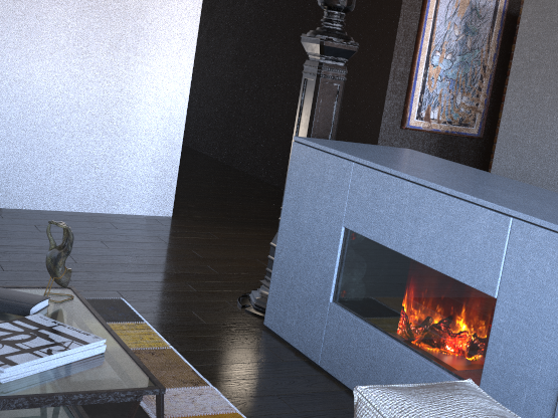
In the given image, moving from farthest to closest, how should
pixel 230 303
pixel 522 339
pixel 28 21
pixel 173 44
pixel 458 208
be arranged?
pixel 173 44, pixel 28 21, pixel 230 303, pixel 458 208, pixel 522 339

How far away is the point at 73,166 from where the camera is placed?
18.1 ft

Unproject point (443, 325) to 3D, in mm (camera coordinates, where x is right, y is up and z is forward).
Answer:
(530, -374, 2839)

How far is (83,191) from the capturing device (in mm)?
5589

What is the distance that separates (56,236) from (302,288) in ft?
6.04

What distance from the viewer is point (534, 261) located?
8.13 feet

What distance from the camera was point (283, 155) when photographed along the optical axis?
306 inches

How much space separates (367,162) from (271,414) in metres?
0.95

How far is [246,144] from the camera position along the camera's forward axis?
8395 mm

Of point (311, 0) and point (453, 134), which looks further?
point (311, 0)

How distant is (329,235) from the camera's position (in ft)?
11.3

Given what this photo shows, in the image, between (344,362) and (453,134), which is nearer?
(344,362)

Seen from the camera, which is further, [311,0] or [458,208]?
[311,0]

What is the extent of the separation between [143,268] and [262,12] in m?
4.31

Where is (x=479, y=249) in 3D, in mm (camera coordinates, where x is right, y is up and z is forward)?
(610, -125, 2681)

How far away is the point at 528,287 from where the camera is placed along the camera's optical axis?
2.50 meters

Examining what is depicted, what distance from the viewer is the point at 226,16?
8.95 metres

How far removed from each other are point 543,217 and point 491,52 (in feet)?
14.7

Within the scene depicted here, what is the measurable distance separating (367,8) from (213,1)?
2.93 meters

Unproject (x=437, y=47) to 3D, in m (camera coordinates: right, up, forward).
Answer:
(1.17, 1.19, 6.49)

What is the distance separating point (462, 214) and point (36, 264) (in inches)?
92.0

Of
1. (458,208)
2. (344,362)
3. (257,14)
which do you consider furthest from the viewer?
(257,14)

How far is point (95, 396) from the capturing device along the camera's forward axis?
194cm
